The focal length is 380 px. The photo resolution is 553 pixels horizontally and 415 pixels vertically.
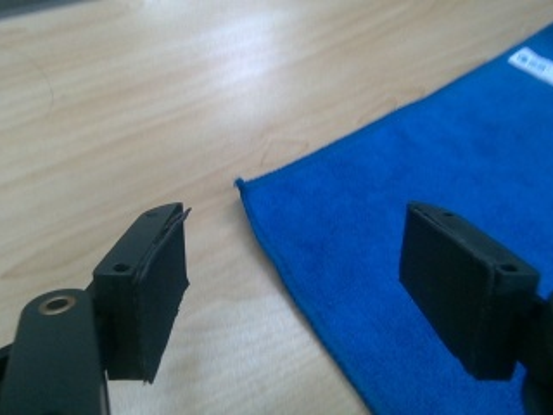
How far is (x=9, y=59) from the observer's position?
214 millimetres

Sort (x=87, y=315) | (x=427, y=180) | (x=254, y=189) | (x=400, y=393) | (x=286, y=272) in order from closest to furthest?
(x=87, y=315), (x=400, y=393), (x=286, y=272), (x=254, y=189), (x=427, y=180)

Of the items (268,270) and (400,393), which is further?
(268,270)

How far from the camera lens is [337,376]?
0.472 ft

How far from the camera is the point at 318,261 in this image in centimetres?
16.8

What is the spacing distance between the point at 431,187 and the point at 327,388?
0.118 metres

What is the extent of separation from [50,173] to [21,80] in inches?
2.96

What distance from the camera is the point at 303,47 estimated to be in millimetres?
260

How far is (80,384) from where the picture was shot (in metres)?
0.048

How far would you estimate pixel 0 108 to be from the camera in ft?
0.632

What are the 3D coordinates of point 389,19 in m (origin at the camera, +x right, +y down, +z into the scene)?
(0.088, -0.147, 0.298)

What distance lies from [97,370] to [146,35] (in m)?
0.246

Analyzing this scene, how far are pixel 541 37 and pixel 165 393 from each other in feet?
1.197

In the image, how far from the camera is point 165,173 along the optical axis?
18.4cm

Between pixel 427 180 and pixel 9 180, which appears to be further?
pixel 427 180

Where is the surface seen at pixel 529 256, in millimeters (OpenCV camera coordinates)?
(121, 24, 186)

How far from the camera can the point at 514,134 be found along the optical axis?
0.236m
